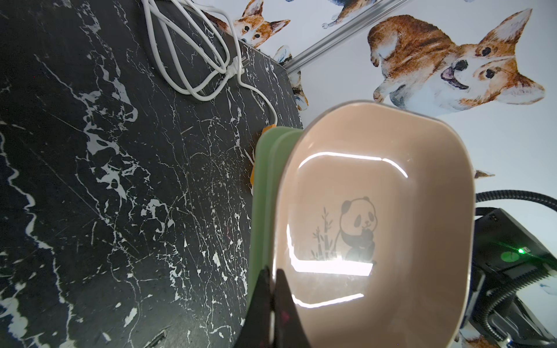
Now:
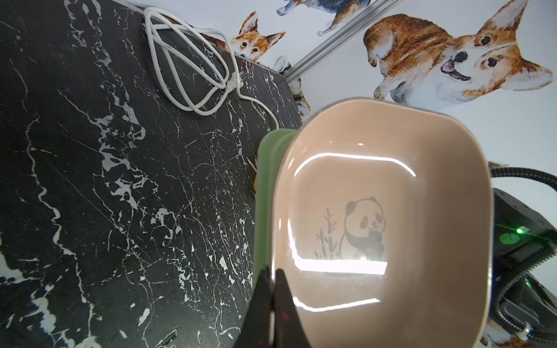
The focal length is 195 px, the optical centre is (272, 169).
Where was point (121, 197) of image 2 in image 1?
[108, 184]
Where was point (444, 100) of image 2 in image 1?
[441, 107]
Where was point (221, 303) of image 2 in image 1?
[213, 301]
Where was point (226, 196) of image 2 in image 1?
[221, 189]
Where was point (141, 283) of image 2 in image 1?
[128, 281]
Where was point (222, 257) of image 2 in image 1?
[215, 253]
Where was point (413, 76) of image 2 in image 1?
[414, 80]
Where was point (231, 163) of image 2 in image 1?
[228, 154]
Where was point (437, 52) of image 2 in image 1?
[438, 58]
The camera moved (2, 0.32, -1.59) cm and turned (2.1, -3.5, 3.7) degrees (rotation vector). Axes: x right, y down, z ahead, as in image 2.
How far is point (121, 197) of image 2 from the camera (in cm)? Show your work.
Match in image 1: (108, 184)
Lens distortion: small
Without the rotation = (108, 184) rotated by (-2.1, 3.5, -3.7) degrees = (128, 200)
Parallax in x = 128 - 121 = 7 px, too small to triangulate
Depth by eye ~ 22.9 cm
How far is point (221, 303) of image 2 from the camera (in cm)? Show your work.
Match in image 1: (213, 301)
Lens distortion: small, but non-square pixels can throw off triangulation
Depth by eye ~ 28.2 cm
